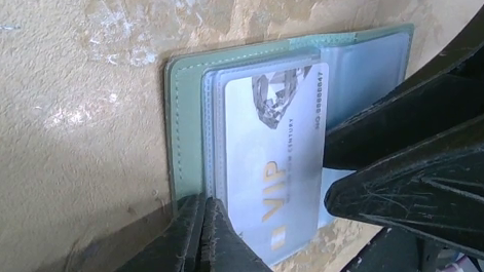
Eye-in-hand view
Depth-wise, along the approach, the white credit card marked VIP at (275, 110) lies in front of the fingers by 3.1 cm.
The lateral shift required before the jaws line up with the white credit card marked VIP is 2.7 cm right.
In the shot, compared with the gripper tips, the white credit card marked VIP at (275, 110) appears higher.
